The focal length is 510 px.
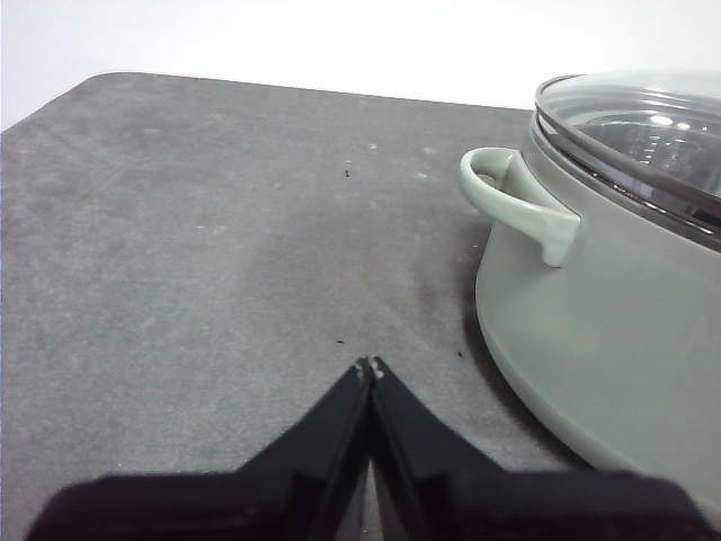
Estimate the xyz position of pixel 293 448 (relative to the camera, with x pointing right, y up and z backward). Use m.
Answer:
(-0.013, -0.030, -0.086)

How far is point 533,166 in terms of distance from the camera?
239 mm

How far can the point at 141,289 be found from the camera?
32.9cm

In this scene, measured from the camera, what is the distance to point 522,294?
24.2cm

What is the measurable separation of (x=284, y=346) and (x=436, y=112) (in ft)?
1.651

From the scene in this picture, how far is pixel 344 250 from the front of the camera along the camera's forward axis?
1.281ft

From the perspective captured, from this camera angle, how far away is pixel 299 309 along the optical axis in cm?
32.8

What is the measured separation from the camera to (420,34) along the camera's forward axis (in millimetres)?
698

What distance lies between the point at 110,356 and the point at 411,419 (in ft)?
0.774

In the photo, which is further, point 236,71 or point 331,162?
point 236,71

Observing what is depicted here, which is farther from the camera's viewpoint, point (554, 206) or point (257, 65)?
point (257, 65)

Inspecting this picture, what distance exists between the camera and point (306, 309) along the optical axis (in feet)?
1.077

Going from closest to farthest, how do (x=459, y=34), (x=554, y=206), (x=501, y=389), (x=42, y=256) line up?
(x=554, y=206) → (x=501, y=389) → (x=42, y=256) → (x=459, y=34)

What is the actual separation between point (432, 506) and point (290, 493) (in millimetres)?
19

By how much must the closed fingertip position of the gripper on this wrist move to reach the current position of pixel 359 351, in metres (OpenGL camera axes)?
(-0.005, -0.020, -0.169)

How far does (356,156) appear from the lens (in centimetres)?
54.6

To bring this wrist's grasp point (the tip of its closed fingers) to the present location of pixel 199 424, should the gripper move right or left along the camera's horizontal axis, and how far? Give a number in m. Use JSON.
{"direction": "left", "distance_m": 0.082}

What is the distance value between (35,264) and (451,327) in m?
0.276

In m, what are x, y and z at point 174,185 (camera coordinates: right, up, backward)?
(-0.171, 0.075, -0.451)

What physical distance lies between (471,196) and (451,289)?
5.88 inches

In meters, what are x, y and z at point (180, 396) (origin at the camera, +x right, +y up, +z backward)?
(-0.096, -0.064, -0.262)

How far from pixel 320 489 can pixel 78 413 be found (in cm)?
22.3

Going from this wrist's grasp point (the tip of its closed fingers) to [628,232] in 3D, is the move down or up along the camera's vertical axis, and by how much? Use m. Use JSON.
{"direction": "up", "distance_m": 0.041}

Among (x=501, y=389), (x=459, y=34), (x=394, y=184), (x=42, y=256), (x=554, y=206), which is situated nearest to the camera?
(x=554, y=206)

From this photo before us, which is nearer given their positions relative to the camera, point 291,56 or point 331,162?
point 331,162

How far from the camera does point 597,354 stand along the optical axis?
0.686ft

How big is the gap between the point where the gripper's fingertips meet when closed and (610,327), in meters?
0.118
